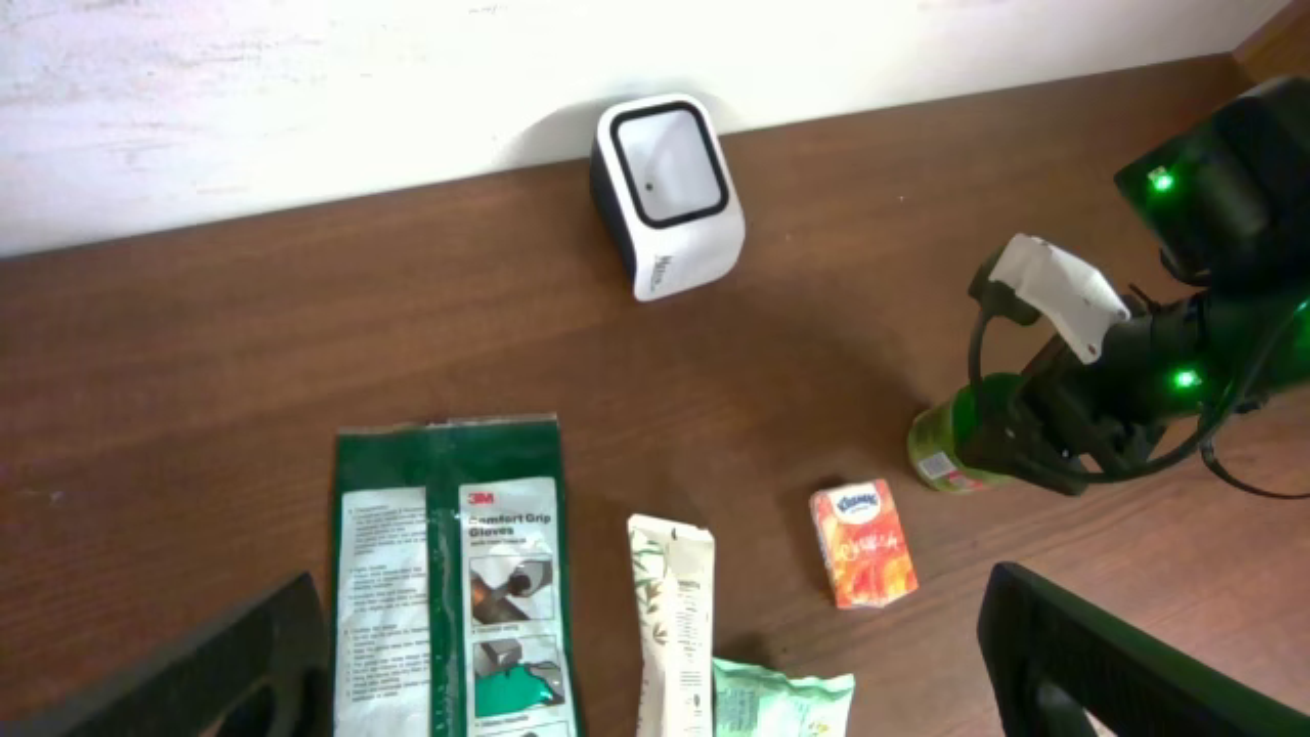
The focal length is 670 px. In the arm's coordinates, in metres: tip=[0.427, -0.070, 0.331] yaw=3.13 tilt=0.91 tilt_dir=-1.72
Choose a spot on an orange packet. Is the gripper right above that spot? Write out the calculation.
Orange packet: pixel (852, 510)
Going straight down, the gripper lands at: (551, 661)
Gap right in the image: about 0.193 m
Gap up in the image: about 0.097 m
Image right, in the arm's axes = (cos(yaw), sin(yaw)) = (cos(3.13), sin(3.13)) = (-1.000, 0.012)
Image up, in the arm's axes = (-sin(yaw), cos(yaw)) = (-0.012, -1.000)
Move = gap right * image right + gap up * image up = 0.193 * (-1.000, 0.012) + 0.097 * (-0.012, -1.000) = (-0.194, -0.095) m
New position = tip + move = (0.427, -0.070) + (-0.194, -0.095) = (0.233, -0.165) m
Length of the move = sqrt((-0.194)^2 + (-0.095)^2) = 0.216 m
Lined up (within 0.02 m)? 0.216 >= 0.02, so no
